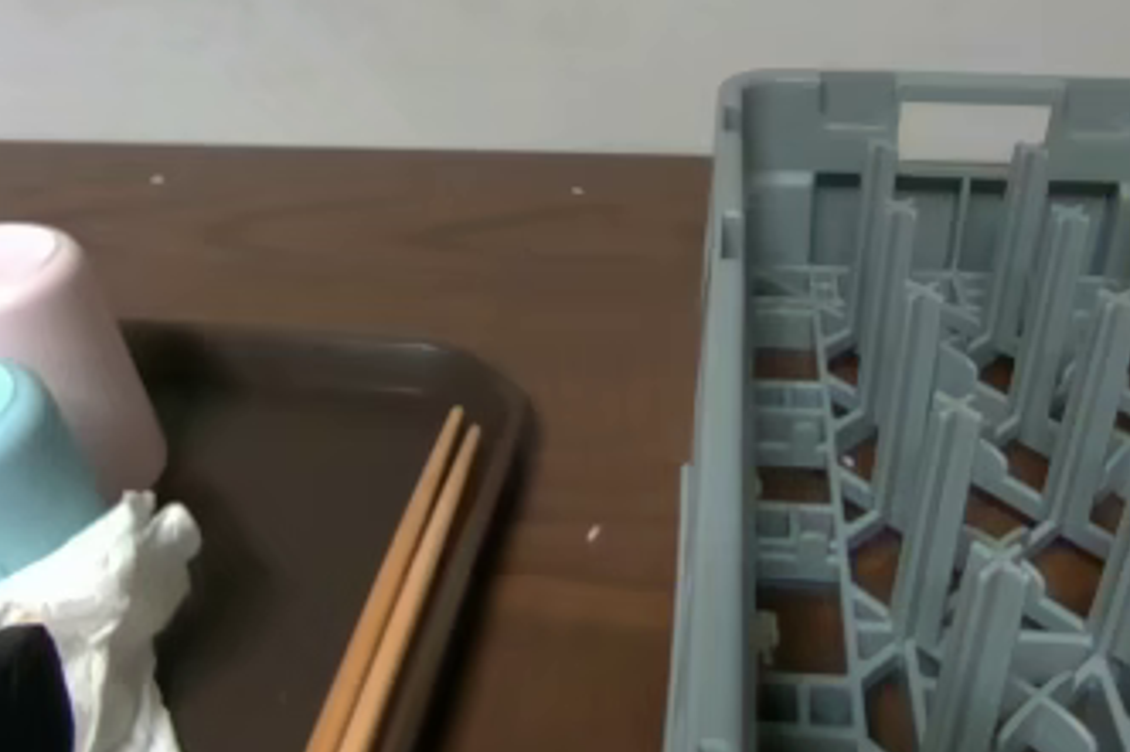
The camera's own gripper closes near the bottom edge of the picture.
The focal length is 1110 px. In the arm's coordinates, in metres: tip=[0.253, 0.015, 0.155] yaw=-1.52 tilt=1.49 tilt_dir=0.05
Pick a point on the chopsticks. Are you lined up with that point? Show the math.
Chopsticks: at (386, 658)
Where the gripper would land, going straight down: below the picture
Offset right in the picture ≈ -0.070 m
Offset up in the picture ≈ 0.144 m
Picture right, in the arm's axes = (cos(yaw), sin(yaw)) = (cos(-1.52), sin(-1.52)) = (0.051, -0.999)
Picture up, in the arm's axes = (-sin(yaw), cos(yaw)) = (0.999, 0.051)
Move = offset right × picture right + offset up × picture up = -0.070 × (0.051, -0.999) + 0.144 × (0.999, 0.051) = (0.140, 0.077) m
Target = tip + move = (0.253, 0.015) + (0.140, 0.077) = (0.393, 0.092) m
Distance to move = √(0.140² + 0.077²) = 0.160 m
Lined up (within 0.02 m)? 0.160 ≥ 0.02, so no
